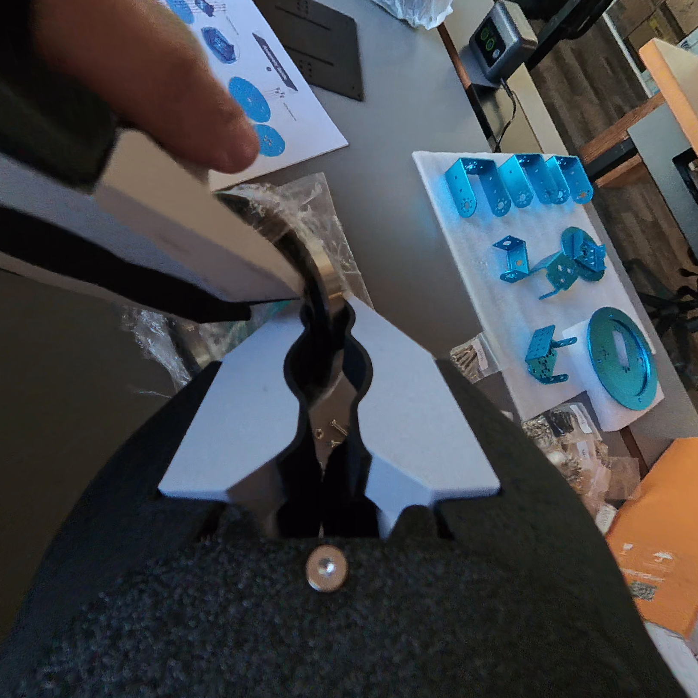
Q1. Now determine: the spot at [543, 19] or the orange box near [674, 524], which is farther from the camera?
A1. The spot at [543, 19].

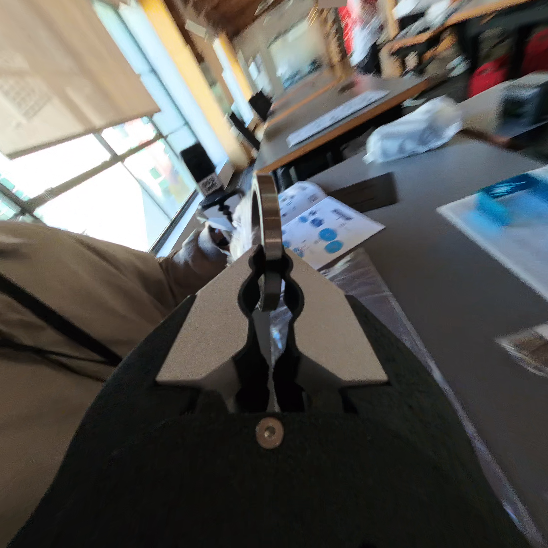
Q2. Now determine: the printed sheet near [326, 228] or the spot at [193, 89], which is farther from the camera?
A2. The spot at [193, 89].

